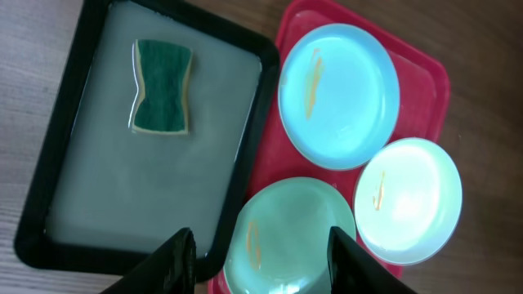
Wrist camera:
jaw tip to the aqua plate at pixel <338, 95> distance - 30.5 cm
